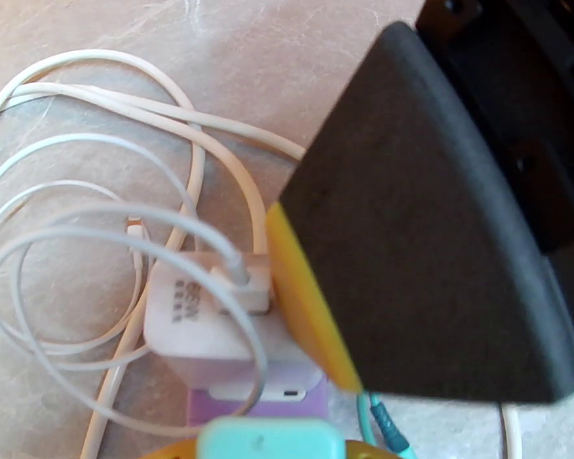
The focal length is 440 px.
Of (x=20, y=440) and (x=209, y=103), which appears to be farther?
(x=209, y=103)

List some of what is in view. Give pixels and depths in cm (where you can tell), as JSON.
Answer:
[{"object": "purple socket", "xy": [260, 404]}, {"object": "teal plug", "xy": [268, 458], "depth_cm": 6.4}]

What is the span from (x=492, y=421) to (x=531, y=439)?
0.083 feet

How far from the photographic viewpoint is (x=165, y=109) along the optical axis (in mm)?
235

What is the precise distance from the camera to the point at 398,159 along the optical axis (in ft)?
0.194

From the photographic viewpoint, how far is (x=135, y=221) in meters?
0.210

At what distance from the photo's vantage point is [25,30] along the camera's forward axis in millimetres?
309

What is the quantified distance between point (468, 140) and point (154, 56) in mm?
278

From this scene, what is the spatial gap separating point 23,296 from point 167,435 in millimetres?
100

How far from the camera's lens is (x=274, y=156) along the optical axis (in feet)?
0.773

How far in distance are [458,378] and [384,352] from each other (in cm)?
1.3

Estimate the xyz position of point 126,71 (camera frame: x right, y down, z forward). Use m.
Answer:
(-0.108, -0.108, 0.270)

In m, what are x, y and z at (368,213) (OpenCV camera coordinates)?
(0.012, -0.002, 0.064)

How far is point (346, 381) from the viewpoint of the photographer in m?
0.071

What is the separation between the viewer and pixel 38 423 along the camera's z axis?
0.157 m

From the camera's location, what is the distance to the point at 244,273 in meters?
0.102

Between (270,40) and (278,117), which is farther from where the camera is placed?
(270,40)
